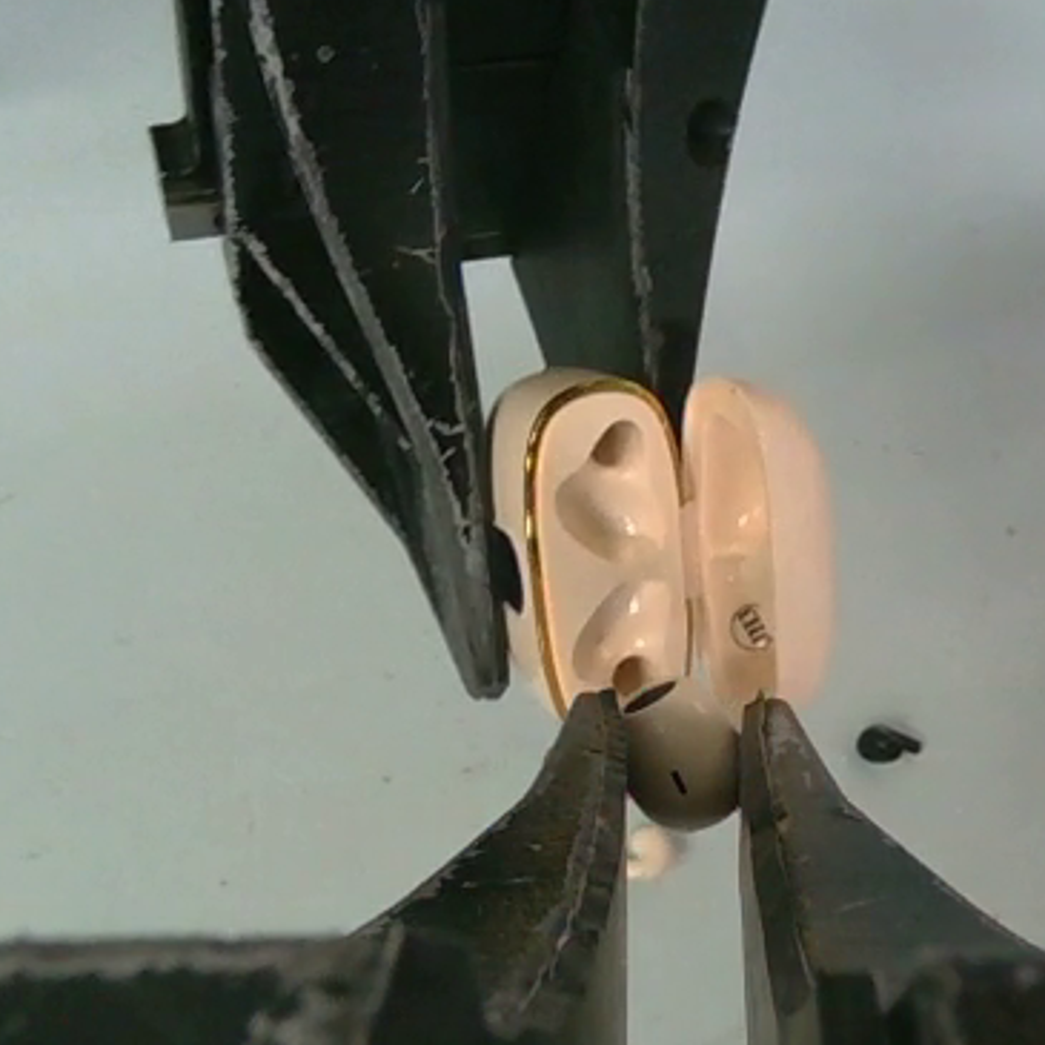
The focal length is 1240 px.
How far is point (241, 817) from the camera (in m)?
0.403
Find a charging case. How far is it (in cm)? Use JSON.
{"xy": [665, 588], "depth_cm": 17.2}
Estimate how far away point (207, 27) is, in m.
0.170
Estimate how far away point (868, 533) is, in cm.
52.4
